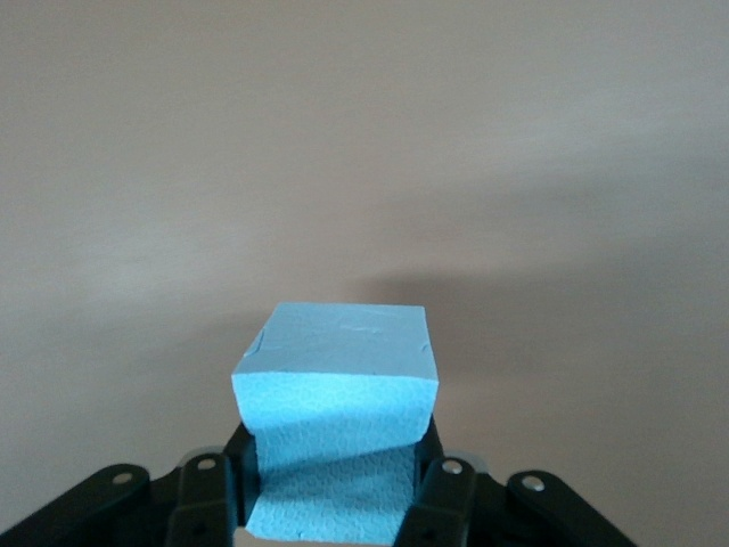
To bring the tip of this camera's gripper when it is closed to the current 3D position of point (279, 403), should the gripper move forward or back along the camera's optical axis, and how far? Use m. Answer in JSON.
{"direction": "back", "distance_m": 0.042}

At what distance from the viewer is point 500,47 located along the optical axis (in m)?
0.236

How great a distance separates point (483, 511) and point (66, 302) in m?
0.253

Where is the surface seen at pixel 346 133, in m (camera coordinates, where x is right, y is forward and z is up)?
(-0.012, 0.242, 0.079)

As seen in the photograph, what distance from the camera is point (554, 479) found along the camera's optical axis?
0.358 ft

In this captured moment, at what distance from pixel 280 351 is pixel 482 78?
19.0 cm

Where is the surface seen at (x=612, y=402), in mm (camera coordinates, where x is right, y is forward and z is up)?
(142, 255, -72)

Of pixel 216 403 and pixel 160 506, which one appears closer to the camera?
pixel 160 506

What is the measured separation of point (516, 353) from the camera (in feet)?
0.829

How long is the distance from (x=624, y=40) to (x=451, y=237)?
139 millimetres

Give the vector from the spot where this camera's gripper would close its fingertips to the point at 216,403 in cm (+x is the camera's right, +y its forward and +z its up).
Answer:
(-7.8, 9.3, -1.1)

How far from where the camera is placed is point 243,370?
4.79 inches

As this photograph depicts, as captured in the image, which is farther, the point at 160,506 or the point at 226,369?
the point at 226,369

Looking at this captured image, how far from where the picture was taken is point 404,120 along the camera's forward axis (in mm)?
241

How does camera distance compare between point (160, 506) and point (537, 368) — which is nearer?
point (160, 506)

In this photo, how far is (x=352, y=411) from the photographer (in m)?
0.123

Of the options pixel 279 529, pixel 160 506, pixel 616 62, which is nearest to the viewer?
pixel 160 506

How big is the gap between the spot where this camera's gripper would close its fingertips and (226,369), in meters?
0.116

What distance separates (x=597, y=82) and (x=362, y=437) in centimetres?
22.7

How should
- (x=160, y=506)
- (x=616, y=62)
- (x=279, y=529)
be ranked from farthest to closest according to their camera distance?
(x=616, y=62)
(x=279, y=529)
(x=160, y=506)

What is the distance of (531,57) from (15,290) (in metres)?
0.318

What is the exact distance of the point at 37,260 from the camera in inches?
9.84

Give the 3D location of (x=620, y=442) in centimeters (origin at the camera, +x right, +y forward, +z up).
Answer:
(14.8, 25.7, -9.6)

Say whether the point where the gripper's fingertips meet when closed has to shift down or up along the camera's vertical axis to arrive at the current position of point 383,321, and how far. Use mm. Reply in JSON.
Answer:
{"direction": "up", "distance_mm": 47}

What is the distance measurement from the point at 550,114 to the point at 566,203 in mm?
49

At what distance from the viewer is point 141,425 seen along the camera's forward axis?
10.19 inches

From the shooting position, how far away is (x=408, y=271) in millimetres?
249
